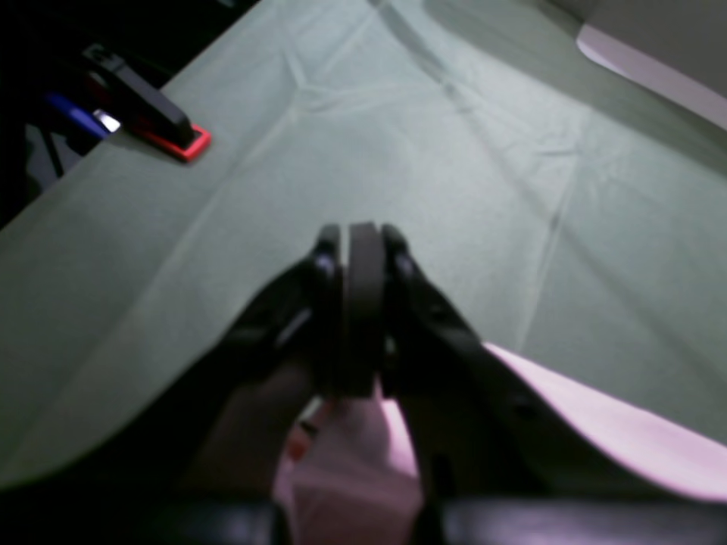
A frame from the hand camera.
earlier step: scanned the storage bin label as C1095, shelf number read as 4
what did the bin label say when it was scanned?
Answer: C1095
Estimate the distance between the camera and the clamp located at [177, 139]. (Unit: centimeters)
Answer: around 30.1 centimetres
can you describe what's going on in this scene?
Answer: a dark, blurry gripper reaches in from the bottom over a surface covered with creased grey-green cloth. something pale and pinkish lies underneath it and stretches off to the right. there's a black and red thing at the edge of the cloth in the upper left, and part of a pale object in the upper right corner.
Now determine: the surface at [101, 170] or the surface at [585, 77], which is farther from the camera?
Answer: the surface at [585, 77]
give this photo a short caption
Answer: dark gripper over a green-covered table
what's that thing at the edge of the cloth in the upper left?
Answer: it looks like a black clamp with a red pad on its tip.
